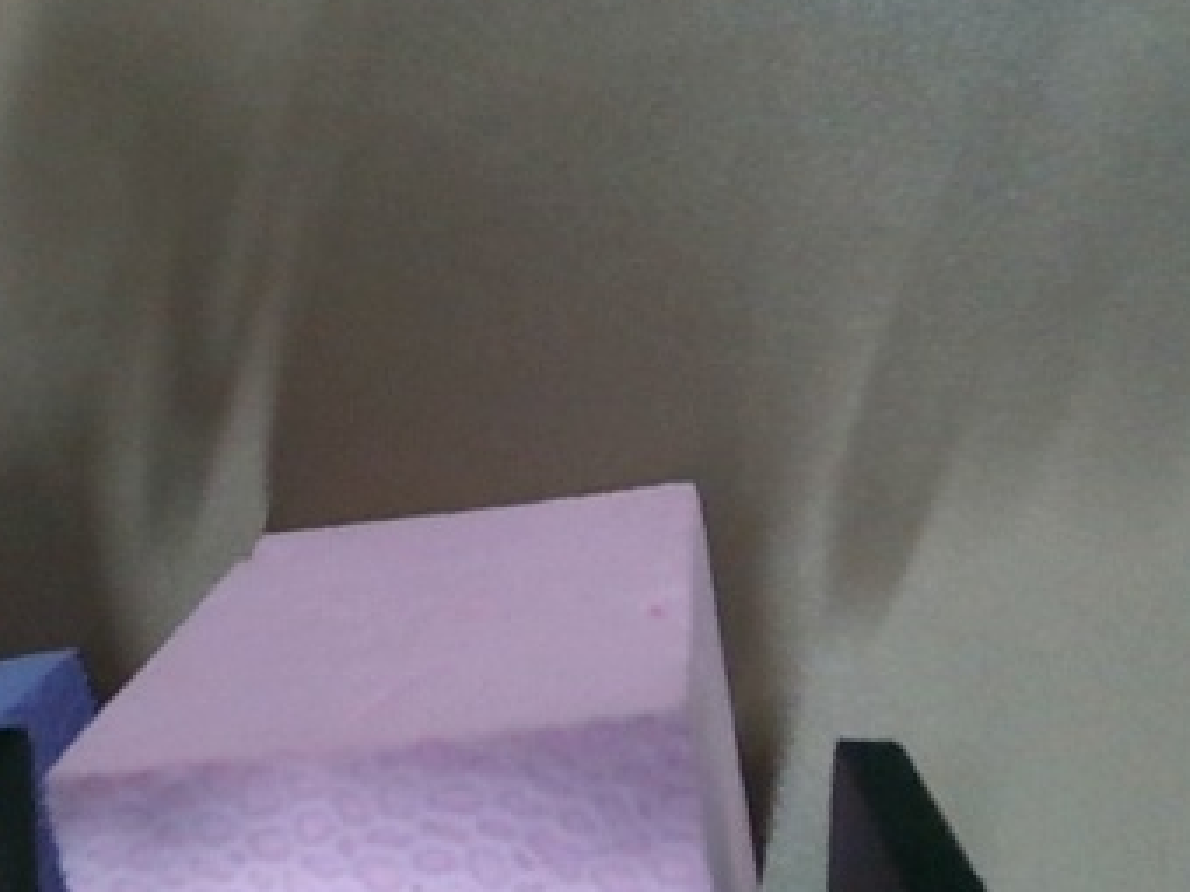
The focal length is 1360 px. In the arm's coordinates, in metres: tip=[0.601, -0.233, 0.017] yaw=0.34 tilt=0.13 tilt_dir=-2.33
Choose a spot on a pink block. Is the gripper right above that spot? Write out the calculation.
Pink block: at (407, 844)
Where the gripper would land: (436, 810)
Error right in the picture: about 0.006 m (measured in the arm's xy plane; from this camera angle, the point appears left of the landing spot)
Error up in the picture: about 0.020 m (measured in the arm's xy plane; from this camera angle, the point appears below the landing spot)
Picture right, in the arm's axes = (cos(yaw), sin(yaw)) = (cos(0.34), sin(0.34)) = (0.943, 0.333)
Picture up, in the arm's axes = (-sin(yaw), cos(yaw)) = (-0.333, 0.943)
Move = error right * picture right + error up * picture up = 0.006 * (0.943, 0.333) + 0.020 * (-0.333, 0.943) = (-0.001, 0.021) m
New position = tip + move = (0.601, -0.233) + (-0.001, 0.021) = (0.600, -0.212) m
Distance to move = sqrt((-0.001)^2 + 0.021^2) = 0.021 m
Lined up (within 0.02 m)? 0.021 >= 0.02, so no
